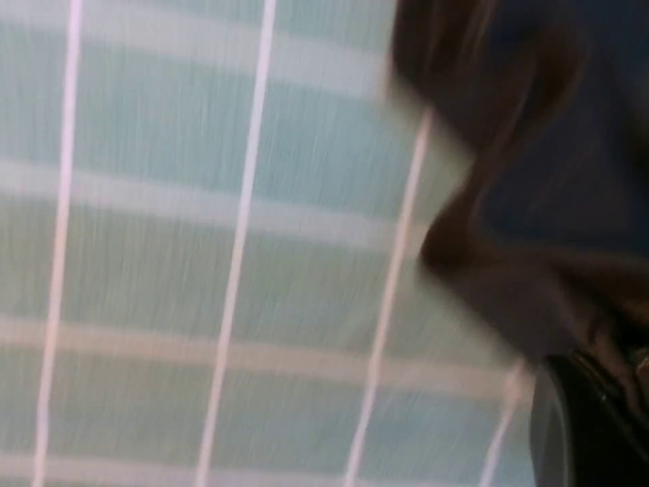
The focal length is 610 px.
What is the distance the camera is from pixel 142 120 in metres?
0.171

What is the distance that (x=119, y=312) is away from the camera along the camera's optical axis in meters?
0.184

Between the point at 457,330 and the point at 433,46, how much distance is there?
0.089 metres

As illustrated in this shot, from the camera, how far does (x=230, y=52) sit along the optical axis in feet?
0.556

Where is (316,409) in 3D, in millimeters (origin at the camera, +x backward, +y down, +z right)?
(-199, 54, -2)

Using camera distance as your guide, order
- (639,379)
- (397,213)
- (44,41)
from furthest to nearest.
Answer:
(397,213) > (44,41) > (639,379)

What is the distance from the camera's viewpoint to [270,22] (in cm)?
16.9

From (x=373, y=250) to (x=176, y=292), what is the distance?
0.060m

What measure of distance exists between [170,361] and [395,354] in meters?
0.070

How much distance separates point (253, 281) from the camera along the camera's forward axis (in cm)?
18.6

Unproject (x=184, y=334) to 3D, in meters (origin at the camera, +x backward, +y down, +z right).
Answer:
(-0.188, 0.028, -0.042)

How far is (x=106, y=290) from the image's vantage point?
182 mm

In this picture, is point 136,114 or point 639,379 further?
point 136,114

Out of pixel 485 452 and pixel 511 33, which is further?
pixel 485 452

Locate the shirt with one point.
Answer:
(605,168)

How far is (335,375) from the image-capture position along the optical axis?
0.197 m

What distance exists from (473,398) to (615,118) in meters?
0.100

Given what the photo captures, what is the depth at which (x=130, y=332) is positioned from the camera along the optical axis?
0.609ft
